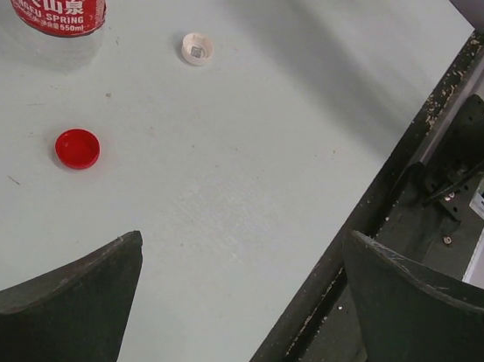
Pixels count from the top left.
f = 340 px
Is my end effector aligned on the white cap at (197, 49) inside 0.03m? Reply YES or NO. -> NO
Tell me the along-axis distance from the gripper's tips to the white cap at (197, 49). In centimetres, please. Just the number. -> 25.3
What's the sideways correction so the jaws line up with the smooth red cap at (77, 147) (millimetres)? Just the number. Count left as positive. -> +134
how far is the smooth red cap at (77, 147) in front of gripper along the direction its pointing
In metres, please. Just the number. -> 0.126
